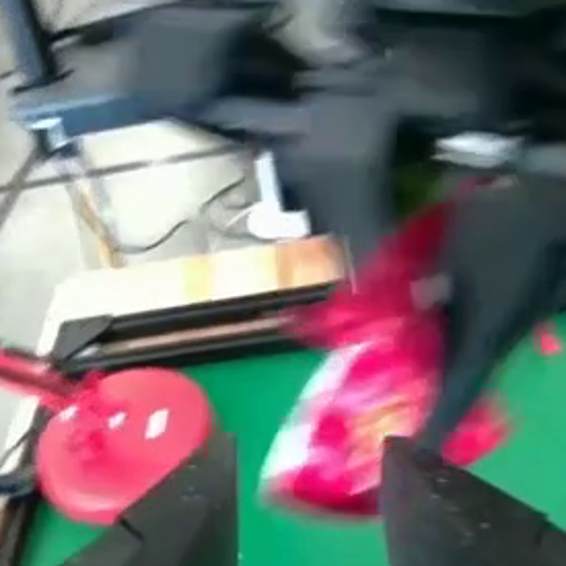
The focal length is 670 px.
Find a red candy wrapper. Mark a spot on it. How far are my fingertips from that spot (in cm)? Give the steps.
Where the fingertips would meet: at (312, 464), depth ≈ 11.0 cm
Red candy wrapper: at (371, 392), depth ≈ 14.5 cm
Forward = object depth - fingertip depth = 14.5 - 11.0 = 3.5 cm
Right of the fingertips ≈ 1.6 cm
Down from the fingertips ≈ -1.0 cm
Total distance = √(forward² + right² + down²) = √(3.5² + 1.6² + (-1.0)²) = 4.0 cm
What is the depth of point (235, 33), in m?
0.159
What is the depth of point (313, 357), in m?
0.616
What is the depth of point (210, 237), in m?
2.497
